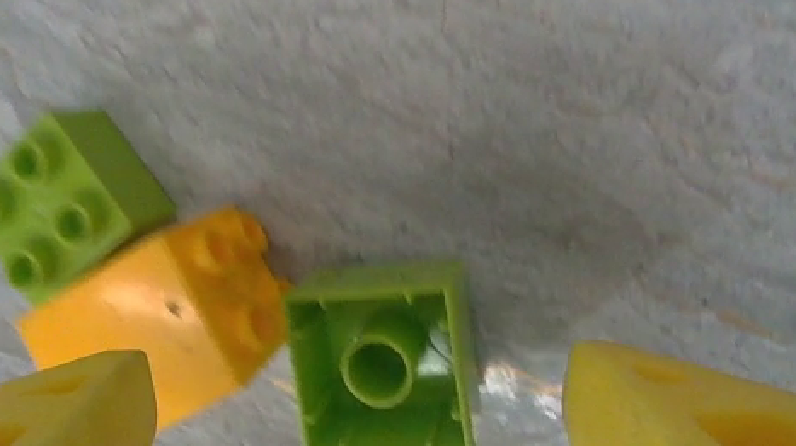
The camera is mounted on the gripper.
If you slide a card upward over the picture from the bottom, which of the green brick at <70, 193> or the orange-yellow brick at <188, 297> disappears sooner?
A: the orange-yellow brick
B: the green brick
A

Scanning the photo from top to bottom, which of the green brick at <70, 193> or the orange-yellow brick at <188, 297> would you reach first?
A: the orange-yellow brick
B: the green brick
B

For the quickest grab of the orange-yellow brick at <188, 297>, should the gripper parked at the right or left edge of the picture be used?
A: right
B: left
B

